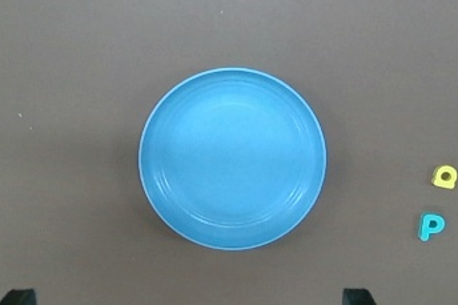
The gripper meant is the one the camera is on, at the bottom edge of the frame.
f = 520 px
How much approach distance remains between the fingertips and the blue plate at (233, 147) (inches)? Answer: 15.7 in ahead.
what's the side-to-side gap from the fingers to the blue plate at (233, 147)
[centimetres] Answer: That's 2.0 cm right.
